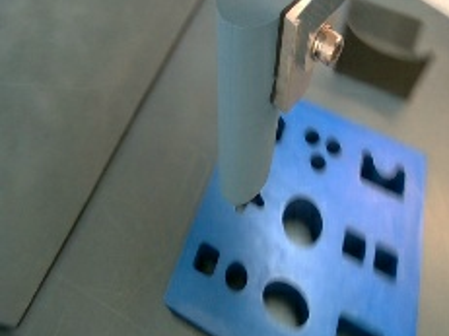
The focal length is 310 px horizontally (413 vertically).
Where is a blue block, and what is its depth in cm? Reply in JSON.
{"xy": [323, 274], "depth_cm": 30.0}
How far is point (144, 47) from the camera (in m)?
0.451
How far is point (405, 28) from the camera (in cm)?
48.5
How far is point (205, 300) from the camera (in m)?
0.288
